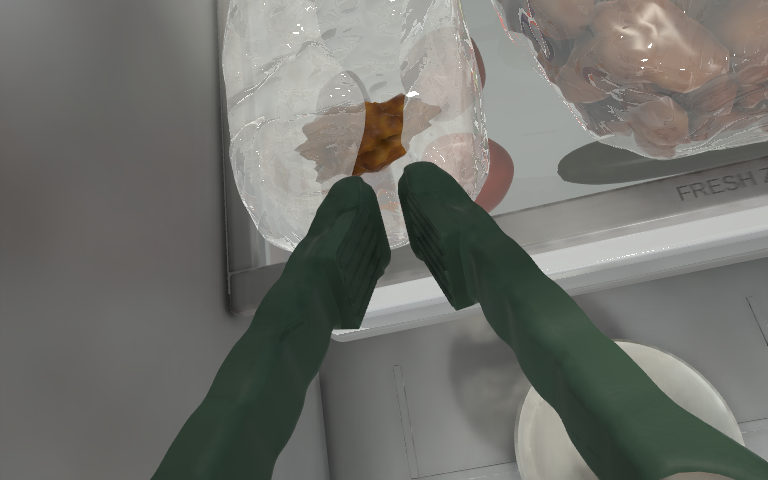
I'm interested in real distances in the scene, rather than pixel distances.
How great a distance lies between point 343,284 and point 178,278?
0.349ft

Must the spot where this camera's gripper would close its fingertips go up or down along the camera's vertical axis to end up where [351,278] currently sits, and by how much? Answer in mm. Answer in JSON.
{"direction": "down", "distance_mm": 19}

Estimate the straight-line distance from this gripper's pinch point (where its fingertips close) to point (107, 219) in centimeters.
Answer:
9.6

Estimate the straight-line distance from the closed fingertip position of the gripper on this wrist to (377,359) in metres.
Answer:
0.229

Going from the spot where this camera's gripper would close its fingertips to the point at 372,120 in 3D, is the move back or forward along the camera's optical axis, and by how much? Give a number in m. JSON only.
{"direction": "forward", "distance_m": 0.076}

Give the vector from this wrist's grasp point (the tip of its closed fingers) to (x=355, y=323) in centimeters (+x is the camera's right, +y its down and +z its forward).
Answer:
(-1.1, 3.2, -2.8)

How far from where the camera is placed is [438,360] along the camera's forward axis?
377 mm

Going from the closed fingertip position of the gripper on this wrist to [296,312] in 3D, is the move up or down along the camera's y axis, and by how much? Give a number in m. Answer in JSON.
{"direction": "down", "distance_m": 0.026}

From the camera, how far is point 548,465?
1.069 ft

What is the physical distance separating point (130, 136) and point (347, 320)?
0.399 feet

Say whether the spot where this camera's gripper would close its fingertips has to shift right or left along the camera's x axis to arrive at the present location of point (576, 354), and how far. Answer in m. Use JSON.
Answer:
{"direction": "right", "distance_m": 0.030}

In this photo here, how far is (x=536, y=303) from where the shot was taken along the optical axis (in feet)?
0.350

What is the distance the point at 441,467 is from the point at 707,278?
219 mm

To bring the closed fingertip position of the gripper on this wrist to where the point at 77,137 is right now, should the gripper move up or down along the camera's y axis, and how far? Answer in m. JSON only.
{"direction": "up", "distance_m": 0.024}

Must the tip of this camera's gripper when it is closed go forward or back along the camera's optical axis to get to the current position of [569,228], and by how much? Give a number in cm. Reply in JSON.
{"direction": "forward", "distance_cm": 6.5}

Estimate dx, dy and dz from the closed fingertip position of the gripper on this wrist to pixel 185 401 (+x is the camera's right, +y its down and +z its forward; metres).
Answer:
(-0.078, 0.070, 0.028)

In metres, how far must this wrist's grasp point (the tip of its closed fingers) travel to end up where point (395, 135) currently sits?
0.088

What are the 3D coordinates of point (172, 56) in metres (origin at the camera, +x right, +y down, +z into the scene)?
(-0.102, -0.089, 0.260)

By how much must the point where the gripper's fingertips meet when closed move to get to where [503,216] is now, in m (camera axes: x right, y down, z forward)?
(0.052, -0.002, 0.073)

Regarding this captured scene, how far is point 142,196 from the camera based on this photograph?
8.10 inches
